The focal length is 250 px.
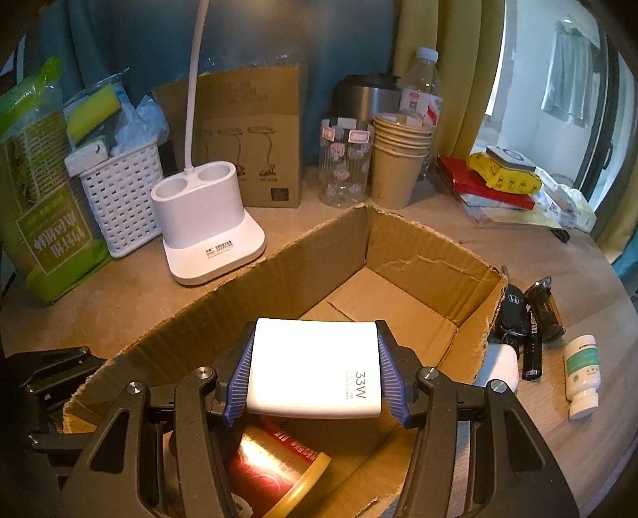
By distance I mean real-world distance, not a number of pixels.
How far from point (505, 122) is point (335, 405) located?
2.491 meters

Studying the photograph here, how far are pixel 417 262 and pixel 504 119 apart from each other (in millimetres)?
2345

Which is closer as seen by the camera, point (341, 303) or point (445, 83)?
point (341, 303)

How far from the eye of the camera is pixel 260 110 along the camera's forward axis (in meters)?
0.215

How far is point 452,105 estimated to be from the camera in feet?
0.988

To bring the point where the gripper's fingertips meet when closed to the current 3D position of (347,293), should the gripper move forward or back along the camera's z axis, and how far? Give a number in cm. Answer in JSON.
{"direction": "forward", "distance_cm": 7.8}

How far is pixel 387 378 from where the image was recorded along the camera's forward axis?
0.287 ft

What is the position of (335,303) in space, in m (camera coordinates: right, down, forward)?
(0.016, 0.035, 0.200)

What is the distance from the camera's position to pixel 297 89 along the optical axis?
7.50 inches

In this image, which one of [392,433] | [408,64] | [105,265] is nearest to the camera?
[392,433]

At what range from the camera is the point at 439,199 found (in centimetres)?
33.9

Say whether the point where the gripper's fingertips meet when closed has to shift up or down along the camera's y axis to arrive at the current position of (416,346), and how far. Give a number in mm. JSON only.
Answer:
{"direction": "down", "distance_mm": 28}

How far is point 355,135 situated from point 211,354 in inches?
9.55

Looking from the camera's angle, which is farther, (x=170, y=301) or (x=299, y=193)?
(x=299, y=193)

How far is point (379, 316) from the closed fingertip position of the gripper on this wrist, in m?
0.080

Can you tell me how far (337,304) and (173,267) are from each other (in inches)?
6.21

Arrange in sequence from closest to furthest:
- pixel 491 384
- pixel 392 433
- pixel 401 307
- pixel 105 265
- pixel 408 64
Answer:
pixel 491 384
pixel 392 433
pixel 401 307
pixel 105 265
pixel 408 64

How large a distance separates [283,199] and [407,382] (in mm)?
263

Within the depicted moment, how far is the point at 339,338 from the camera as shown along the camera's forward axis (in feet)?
0.337

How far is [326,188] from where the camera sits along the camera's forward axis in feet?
0.969

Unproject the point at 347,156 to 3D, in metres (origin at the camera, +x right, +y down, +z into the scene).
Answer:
(0.036, -0.116, 0.256)

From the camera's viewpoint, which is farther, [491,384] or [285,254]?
[285,254]

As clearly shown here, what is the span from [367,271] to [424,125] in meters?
0.202

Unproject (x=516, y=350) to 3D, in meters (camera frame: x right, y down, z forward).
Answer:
(0.180, 0.080, 0.154)

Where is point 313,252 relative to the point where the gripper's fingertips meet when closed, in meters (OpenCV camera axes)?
(-0.002, -0.043, 0.039)

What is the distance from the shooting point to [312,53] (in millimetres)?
244

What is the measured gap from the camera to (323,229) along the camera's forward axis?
0.543 feet
